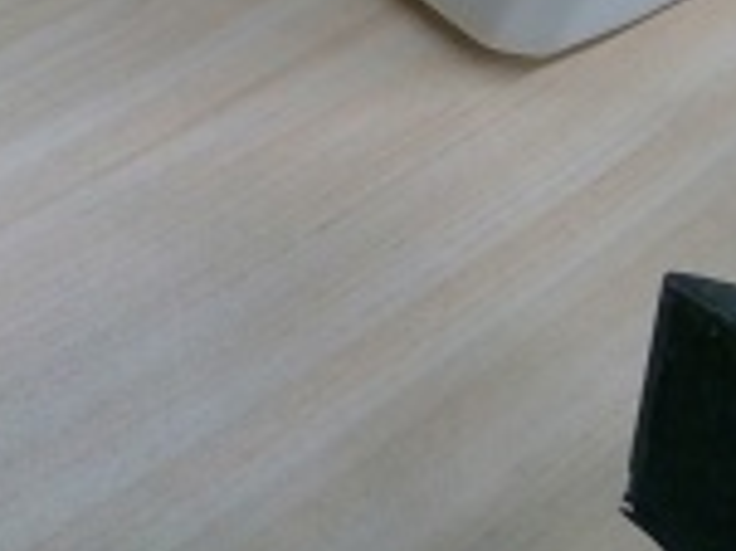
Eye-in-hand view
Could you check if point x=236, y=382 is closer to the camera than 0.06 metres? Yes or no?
no

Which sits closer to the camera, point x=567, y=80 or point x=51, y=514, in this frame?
point x=51, y=514

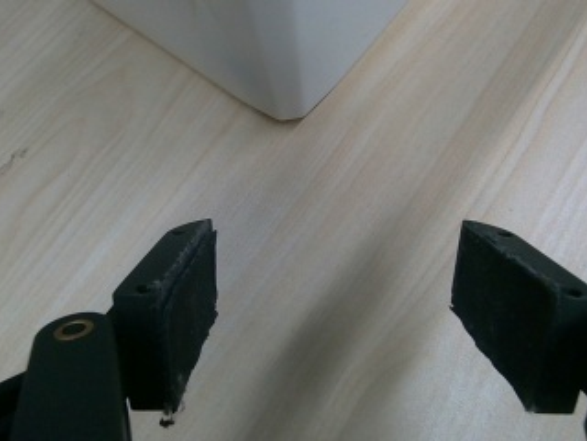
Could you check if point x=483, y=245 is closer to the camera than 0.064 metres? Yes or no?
no

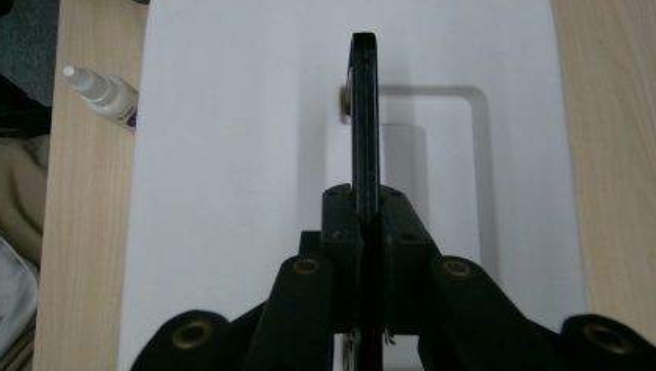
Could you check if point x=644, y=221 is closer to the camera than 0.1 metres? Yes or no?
no

